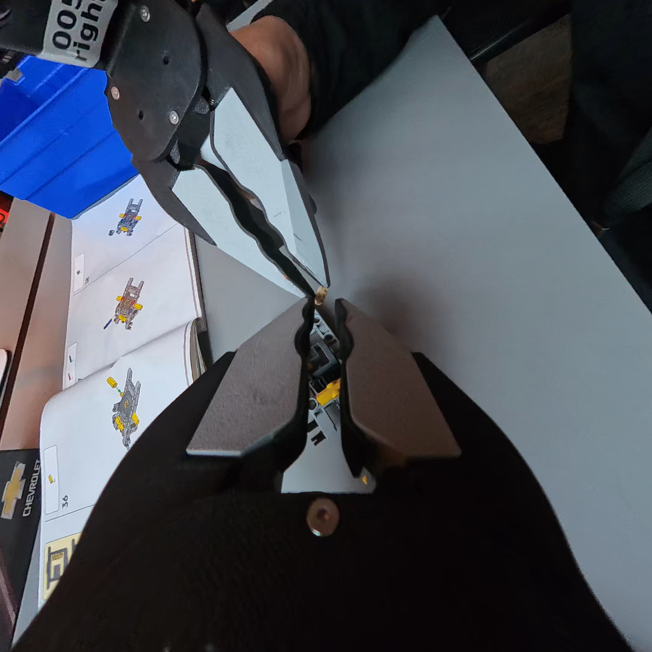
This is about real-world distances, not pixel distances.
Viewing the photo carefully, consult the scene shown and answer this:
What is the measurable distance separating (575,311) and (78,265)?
50.7cm

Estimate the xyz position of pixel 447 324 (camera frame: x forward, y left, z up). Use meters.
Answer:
(0.168, -0.075, 0.001)

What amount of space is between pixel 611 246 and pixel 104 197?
0.556 m

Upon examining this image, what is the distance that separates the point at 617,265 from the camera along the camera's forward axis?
0.159 m

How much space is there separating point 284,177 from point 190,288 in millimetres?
174

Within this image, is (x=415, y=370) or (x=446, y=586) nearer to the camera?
(x=446, y=586)

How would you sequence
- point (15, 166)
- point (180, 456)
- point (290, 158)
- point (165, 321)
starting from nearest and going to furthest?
point (180, 456)
point (290, 158)
point (165, 321)
point (15, 166)

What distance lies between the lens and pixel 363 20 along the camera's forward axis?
8.45 inches

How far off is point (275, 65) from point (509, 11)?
228 mm

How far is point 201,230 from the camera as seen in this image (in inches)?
6.30

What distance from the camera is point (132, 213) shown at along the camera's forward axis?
0.344 m

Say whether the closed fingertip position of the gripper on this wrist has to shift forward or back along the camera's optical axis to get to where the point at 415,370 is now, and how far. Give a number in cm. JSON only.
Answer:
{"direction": "back", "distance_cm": 6.5}

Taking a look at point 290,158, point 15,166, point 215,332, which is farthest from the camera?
point 15,166

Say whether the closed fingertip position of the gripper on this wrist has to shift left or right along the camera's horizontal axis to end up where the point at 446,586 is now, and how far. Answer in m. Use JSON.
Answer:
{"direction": "right", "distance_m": 0.019}

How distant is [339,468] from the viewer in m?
0.168

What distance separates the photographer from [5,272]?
45.2 centimetres

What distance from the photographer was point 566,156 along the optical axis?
193 millimetres

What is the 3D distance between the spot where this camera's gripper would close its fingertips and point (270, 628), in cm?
12.8

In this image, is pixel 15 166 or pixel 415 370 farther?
pixel 15 166

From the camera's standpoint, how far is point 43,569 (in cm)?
22.7

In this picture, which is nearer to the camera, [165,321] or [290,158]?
[290,158]

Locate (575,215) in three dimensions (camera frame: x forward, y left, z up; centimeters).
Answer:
(15.9, -14.5, 6.4)

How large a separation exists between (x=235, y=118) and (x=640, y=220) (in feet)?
0.707

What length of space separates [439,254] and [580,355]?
0.094m

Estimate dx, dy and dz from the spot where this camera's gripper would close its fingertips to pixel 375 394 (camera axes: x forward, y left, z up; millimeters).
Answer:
(-73, -15, -35)

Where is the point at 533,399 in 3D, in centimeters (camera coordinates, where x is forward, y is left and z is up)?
(14.1, -10.8, -3.8)

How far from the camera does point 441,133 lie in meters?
0.210
